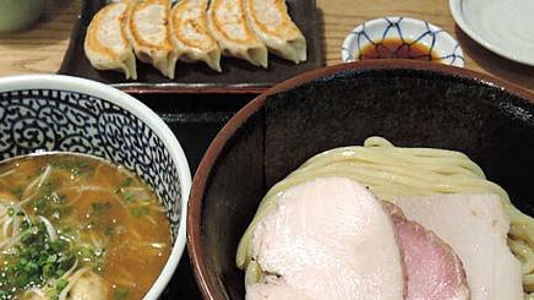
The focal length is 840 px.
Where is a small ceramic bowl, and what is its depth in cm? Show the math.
Position in the image: (403, 39)
Edge pixels: (347, 36), (461, 47)
Apparent size = sqrt((461 - 347)^2 + (47 - 36)^2) = 115 px
True size ≈ 8.9 cm
Distance from the camera = focal length * true size / apparent size = 840 * 8.9 / 115 = 65.0 cm
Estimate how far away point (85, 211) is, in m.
0.484
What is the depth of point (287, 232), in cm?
42.8
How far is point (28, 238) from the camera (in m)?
0.468
